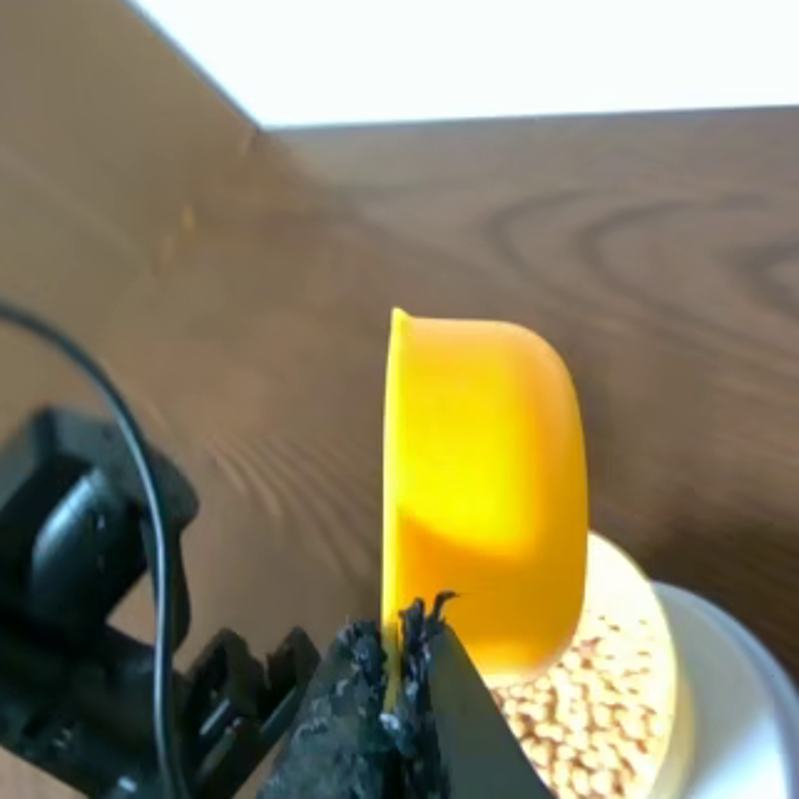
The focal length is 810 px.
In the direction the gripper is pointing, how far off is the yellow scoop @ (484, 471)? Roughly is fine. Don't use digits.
three centimetres
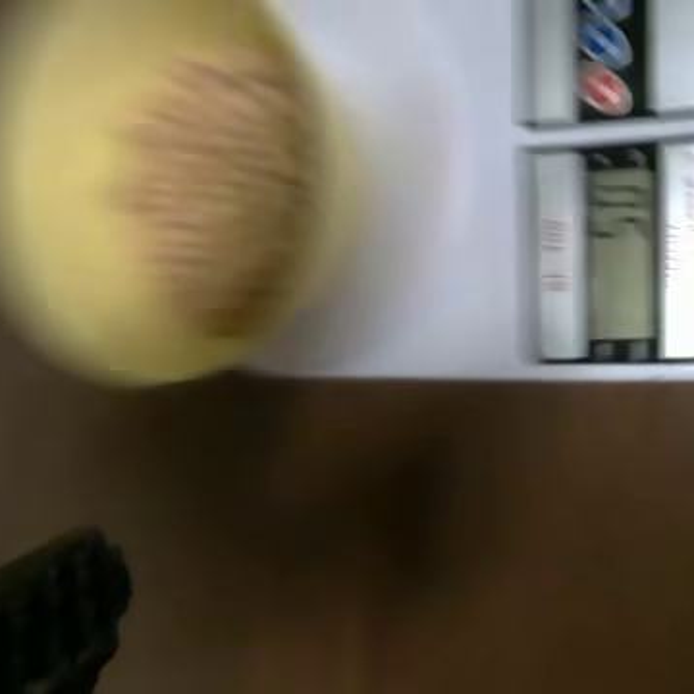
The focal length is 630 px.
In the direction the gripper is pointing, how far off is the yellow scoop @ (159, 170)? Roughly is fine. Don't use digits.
fifteen centimetres
